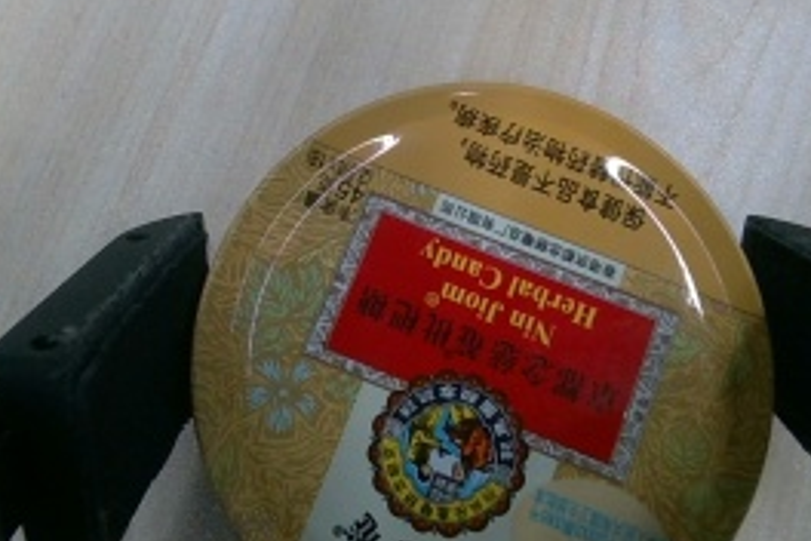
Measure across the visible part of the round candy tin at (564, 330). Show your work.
True size ≈ 6.7 cm
Endpoints: (198, 330), (763, 330)
Apparent size = 763 − 198 = 565 px
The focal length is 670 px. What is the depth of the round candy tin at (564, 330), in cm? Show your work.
Distance from the camera = focal length × true size ÷ apparent size = 670 × 6.7 ÷ 565 = 7.9 cm
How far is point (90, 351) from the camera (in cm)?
6.4
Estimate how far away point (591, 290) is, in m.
0.082
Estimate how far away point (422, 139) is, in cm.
8.5
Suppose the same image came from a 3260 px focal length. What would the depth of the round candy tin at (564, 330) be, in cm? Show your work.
Distance from the camera = focal length × true size ÷ apparent size = 3260 × 6.7 ÷ 565 = 38.7 cm
